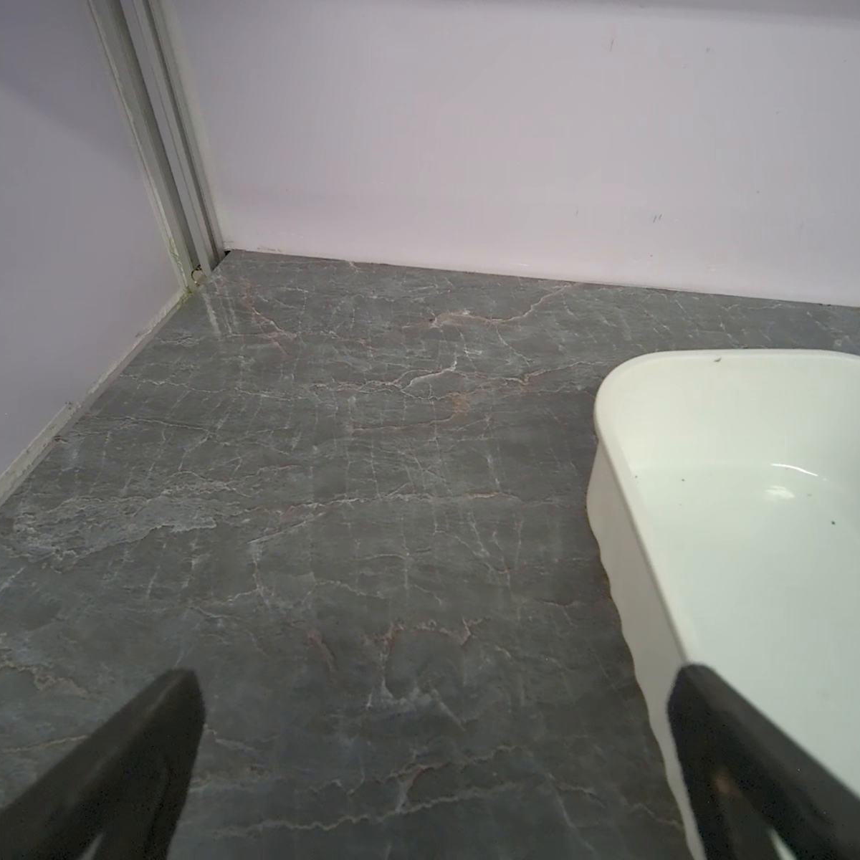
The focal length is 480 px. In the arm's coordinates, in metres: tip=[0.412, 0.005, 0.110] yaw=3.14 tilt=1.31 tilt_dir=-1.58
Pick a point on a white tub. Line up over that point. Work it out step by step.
White tub: at (846, 536)
Spot straight below the gripper: (418, 826)
Gap right in the picture ≈ 0.204 m
Gap up in the picture ≈ 0.099 m
Picture right, in the arm's axes = (cos(yaw), sin(yaw)) = (cos(3.14), sin(3.14)) = (-1.000, 0.002)
Picture up, in the arm's axes = (-sin(yaw), cos(yaw)) = (-0.002, -1.000)
Move = gap right · picture right + gap up · picture up = 0.204 · (-1.000, 0.002) + 0.099 · (-0.002, -1.000) = (-0.204, -0.099) m
Target = tip + move = (0.412, 0.005) + (-0.204, -0.099) = (0.208, -0.094) m
Distance to move = √((-0.204)² + (-0.099)²) = 0.227 m
Lined up to begin with (within 0.02 m)? 0.227 ≥ 0.02, so no
